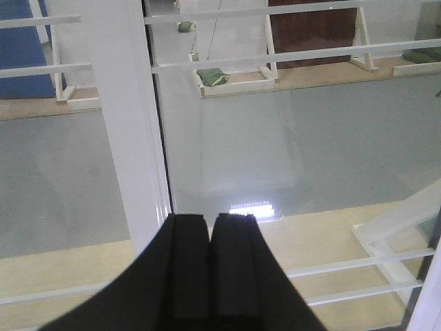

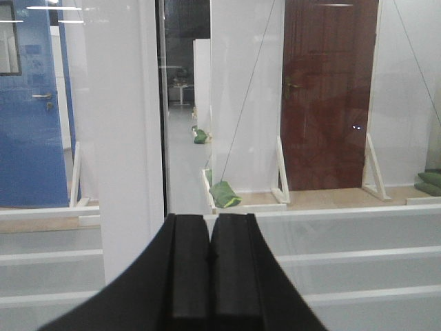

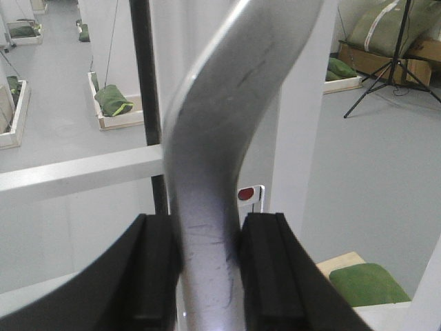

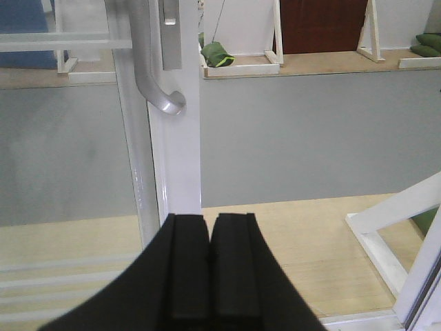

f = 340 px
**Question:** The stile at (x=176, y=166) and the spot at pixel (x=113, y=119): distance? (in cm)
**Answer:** 12.5 cm.

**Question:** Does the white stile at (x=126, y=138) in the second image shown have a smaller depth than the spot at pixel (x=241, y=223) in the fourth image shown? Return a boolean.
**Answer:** False

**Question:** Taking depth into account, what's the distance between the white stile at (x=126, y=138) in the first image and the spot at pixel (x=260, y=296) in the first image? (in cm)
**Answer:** 47.2 cm.

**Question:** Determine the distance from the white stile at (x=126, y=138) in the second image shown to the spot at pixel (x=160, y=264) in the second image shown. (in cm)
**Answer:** 34.6 cm.

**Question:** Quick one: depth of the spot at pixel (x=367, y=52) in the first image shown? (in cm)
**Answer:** 52.4 cm.

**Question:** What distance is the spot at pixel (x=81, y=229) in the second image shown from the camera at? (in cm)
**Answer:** 46.6 cm.

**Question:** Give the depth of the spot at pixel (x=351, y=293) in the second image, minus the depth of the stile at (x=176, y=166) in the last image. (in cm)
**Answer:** -10.8 cm.

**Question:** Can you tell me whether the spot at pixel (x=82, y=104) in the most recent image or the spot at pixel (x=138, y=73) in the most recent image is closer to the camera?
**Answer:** The spot at pixel (x=138, y=73) in the most recent image.

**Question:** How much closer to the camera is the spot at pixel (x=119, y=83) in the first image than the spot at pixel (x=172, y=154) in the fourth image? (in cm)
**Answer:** 7.7 cm.

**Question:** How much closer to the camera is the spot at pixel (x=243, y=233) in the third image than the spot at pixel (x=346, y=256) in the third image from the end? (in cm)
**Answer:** 36.2 cm.

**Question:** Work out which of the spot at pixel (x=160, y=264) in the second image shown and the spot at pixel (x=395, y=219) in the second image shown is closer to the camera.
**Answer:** The spot at pixel (x=160, y=264) in the second image shown.

